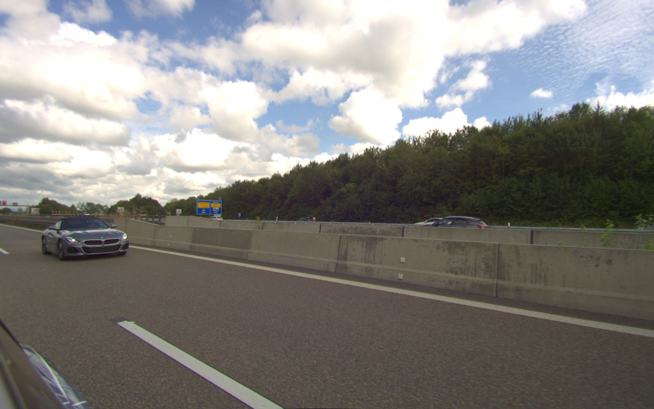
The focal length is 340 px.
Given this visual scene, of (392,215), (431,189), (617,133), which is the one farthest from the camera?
(392,215)

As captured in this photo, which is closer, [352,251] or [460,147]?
[352,251]

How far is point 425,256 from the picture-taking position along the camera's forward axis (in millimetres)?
6623

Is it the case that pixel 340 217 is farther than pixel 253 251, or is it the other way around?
pixel 340 217

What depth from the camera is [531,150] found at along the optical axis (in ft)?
151

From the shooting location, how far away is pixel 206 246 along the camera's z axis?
12.0 m

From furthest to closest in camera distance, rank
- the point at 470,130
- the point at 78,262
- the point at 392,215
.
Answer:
1. the point at 470,130
2. the point at 392,215
3. the point at 78,262

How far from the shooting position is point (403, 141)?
6861 cm

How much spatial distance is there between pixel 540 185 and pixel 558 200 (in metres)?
2.81

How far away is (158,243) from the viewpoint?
14.5 metres

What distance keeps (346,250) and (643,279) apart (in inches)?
234

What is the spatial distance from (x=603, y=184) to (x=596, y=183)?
666 millimetres

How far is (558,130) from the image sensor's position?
147 feet

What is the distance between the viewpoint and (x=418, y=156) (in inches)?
2263

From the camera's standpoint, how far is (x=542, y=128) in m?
49.0

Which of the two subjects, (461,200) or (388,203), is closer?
(461,200)

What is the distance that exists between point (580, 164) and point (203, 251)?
46964 millimetres

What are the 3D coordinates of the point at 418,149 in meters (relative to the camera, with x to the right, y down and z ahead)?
(19.07, -10.31, 66.94)

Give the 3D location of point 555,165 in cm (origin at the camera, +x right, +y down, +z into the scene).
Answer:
(3025, -473, 4400)

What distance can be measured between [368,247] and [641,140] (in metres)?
45.4

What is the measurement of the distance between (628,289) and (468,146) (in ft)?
206

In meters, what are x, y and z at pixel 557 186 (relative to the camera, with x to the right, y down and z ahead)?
(28.87, -2.04, 41.69)

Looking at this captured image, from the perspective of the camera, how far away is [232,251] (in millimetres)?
10769
